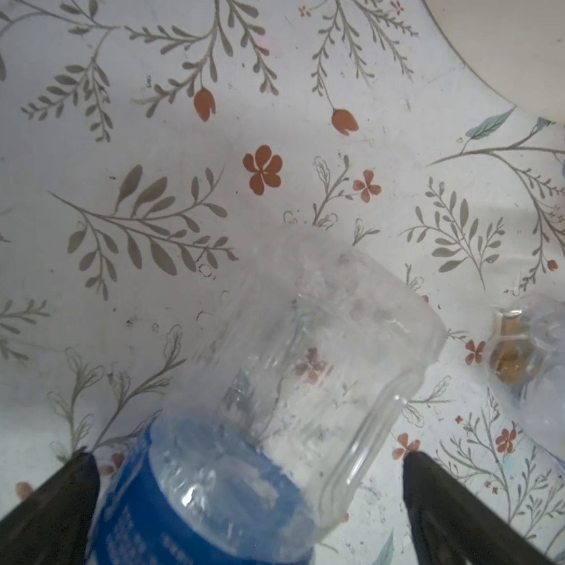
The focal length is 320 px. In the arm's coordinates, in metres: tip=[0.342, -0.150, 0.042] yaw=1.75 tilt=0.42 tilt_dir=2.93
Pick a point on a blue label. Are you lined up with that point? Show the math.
Blue label: at (145, 545)
Spot straight below the gripper: (235, 409)
Gap right in the image ≈ -0.027 m
Gap up in the image ≈ -0.002 m
Image right, in the arm's axes = (cos(yaw), sin(yaw)) = (cos(1.75), sin(1.75)) = (-0.178, 0.984)
Image up, in the arm's axes = (-sin(yaw), cos(yaw)) = (-0.984, -0.178)
Move = gap right × image right + gap up × image up = -0.027 × (-0.178, 0.984) + (-0.002) × (-0.984, -0.178) = (0.007, -0.026) m
New position = tip + move = (0.342, -0.150) + (0.007, -0.026) = (0.349, -0.176) m
Length of the move = √(0.007² + (-0.026)²) = 0.027 m
Lined up (within 0.02 m)? 0.027 ≥ 0.02, so no
